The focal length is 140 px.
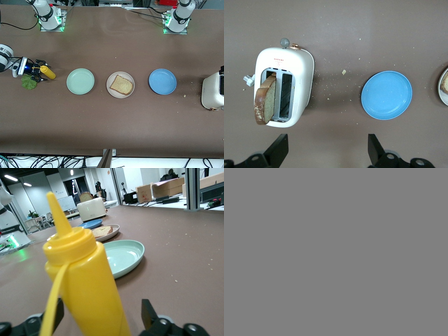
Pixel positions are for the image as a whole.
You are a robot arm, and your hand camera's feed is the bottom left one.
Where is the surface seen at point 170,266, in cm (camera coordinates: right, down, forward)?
(12.3, 2.9, 28.7)

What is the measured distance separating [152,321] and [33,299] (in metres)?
0.298

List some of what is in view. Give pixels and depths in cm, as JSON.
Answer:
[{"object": "yellow squeeze bottle", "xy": [84, 283], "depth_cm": 8.5}]

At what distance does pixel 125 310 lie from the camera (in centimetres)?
21.4

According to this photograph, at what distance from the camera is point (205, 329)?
157mm

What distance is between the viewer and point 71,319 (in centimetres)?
22.7

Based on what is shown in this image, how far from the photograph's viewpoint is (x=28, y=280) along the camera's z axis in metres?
0.414

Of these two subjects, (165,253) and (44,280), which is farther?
(44,280)

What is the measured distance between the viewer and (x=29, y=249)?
2.635 ft

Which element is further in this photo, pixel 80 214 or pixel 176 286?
pixel 80 214

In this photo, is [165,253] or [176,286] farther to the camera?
[165,253]

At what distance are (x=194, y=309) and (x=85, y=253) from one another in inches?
7.08

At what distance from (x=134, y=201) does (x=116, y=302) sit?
1.490 meters

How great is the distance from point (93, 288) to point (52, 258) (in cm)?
3.2

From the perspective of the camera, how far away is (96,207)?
3.736 ft

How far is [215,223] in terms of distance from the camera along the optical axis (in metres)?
0.422

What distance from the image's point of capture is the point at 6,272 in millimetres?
537

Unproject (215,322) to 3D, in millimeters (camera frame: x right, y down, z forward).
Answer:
(123, 84, 162)
